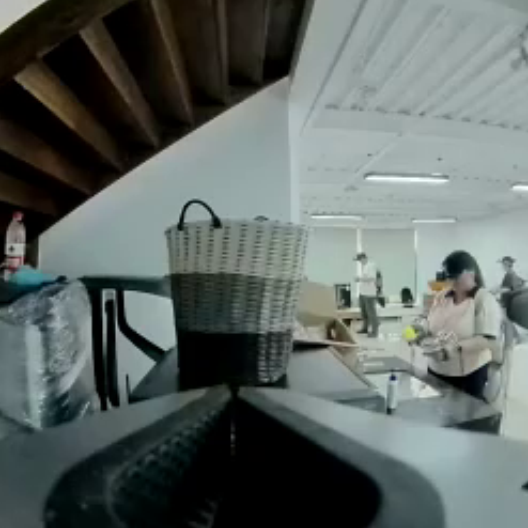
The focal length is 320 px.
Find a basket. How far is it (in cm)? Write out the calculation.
Position in the image: (234, 270)
Opposite edges: (173, 294), (301, 288)
Size in the image = √((301 - 173)² + (294 - 288)²) = 128 px
Physical size ≈ 33.7 cm
Distance = focal length · physical size / size in the image = 320 · 33.7 / 128 = 84.2 cm
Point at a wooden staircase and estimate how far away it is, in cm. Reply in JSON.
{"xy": [184, 26], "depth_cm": 137.4}
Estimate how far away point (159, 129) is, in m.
2.08
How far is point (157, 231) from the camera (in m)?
2.11
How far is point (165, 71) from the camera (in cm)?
149.7
